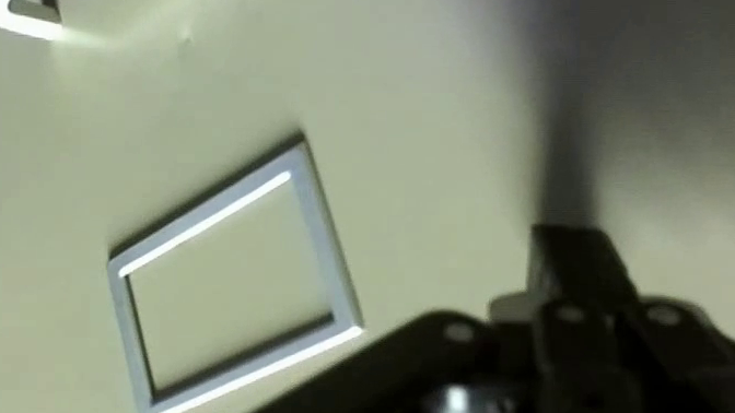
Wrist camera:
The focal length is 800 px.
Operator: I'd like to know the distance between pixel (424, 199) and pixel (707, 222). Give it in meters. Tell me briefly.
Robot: The vector from pixel (424, 199) to pixel (707, 222) has a length of 0.068m.
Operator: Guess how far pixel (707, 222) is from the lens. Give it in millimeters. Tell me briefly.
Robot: From where the picture was taken, pixel (707, 222) is about 164mm away.
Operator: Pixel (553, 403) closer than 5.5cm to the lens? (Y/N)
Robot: N
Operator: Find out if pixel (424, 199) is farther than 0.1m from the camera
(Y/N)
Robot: Y
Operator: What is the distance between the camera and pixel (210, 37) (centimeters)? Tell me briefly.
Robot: Along the camera's viewing axis, pixel (210, 37) is 25.1cm out.
